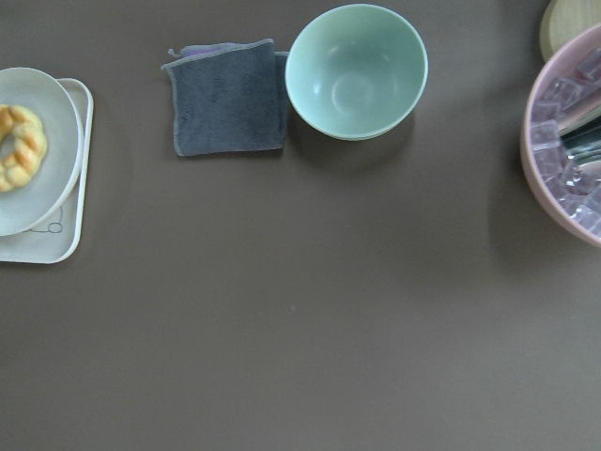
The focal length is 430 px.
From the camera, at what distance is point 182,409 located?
1.481ft

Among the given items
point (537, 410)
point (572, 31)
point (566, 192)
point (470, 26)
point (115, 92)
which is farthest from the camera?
point (115, 92)

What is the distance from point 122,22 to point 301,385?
1.559 feet

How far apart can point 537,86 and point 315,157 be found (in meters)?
0.214

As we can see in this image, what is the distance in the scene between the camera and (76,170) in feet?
1.585

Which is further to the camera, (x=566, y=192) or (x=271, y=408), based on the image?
(x=271, y=408)

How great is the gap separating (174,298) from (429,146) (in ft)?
1.030

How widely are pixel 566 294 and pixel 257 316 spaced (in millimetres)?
296

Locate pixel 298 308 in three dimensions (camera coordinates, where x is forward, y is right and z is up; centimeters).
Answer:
(44.4, -0.4, -8.6)

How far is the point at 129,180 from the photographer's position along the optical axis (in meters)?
0.499

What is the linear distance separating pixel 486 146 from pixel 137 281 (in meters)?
0.395

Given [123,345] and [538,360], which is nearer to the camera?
[538,360]

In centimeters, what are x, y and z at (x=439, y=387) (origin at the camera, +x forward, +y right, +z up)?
(41.0, 13.0, -15.4)

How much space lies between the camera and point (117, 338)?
47.5 cm

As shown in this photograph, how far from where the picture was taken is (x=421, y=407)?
0.410 meters

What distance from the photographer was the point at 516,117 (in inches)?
16.98

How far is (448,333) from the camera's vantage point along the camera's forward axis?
415mm

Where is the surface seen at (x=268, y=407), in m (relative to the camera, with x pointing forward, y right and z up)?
(0.436, -0.034, -0.184)

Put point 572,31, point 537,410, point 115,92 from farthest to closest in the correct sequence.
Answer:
point 115,92
point 572,31
point 537,410

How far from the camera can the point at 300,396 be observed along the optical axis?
1.415ft

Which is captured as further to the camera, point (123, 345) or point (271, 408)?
point (123, 345)

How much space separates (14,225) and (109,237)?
11.5 centimetres

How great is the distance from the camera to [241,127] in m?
0.479
